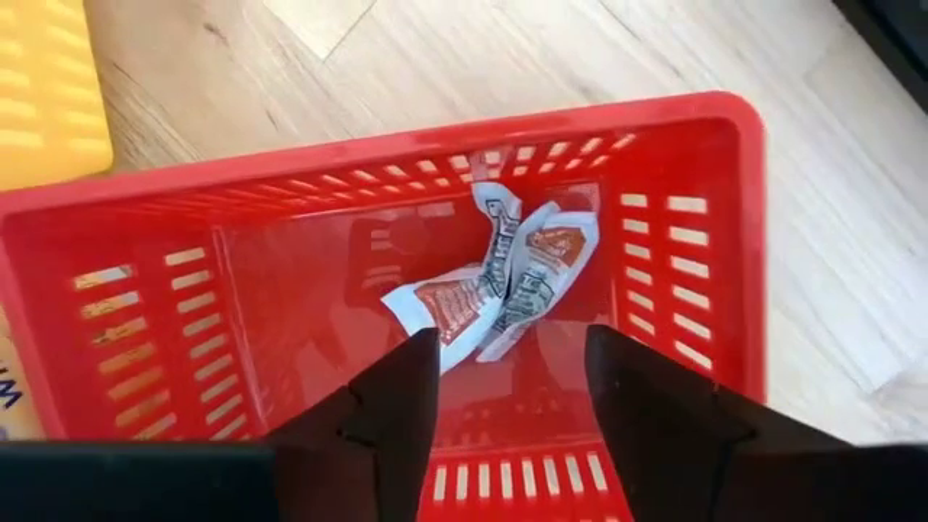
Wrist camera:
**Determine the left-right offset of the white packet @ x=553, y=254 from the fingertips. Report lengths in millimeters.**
15 millimeters right, approximately.

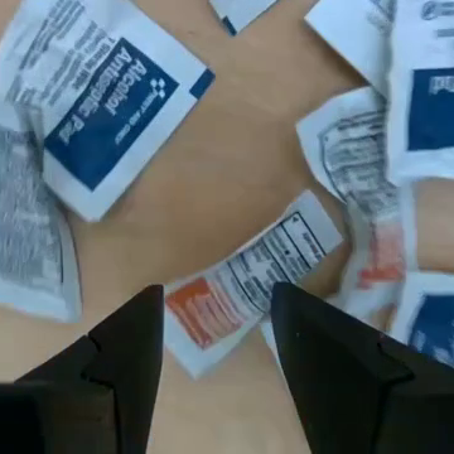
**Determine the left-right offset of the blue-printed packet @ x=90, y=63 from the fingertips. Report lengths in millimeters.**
32 millimeters left, approximately.

